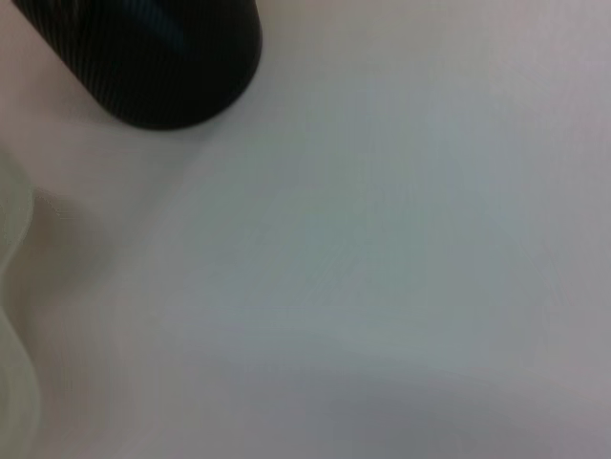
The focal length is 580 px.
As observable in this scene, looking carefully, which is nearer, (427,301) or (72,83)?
(427,301)

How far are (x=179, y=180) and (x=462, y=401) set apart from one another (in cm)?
13.6

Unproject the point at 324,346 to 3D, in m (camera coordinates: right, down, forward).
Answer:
(0.009, 0.042, 0.212)

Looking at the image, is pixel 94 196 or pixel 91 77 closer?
pixel 91 77

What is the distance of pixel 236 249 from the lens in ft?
0.740

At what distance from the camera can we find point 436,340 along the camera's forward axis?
209 mm

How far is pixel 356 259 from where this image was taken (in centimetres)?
22.0

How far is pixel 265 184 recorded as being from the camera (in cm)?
23.2

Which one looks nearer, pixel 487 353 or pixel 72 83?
pixel 487 353

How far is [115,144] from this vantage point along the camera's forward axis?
0.799 ft

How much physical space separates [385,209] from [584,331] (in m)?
0.081

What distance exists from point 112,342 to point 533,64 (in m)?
0.197

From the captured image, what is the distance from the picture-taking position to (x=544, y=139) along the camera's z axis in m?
0.226

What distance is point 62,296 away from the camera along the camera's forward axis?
227 millimetres

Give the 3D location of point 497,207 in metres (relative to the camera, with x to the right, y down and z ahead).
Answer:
(0.075, -0.009, 0.220)

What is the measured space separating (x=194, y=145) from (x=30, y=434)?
12.5cm

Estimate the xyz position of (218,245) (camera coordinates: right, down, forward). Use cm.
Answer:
(-3.2, 0.5, 22.7)

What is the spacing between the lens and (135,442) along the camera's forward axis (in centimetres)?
20.9

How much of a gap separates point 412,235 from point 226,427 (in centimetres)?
9.8

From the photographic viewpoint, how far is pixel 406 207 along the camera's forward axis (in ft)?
0.734

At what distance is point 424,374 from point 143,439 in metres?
0.102
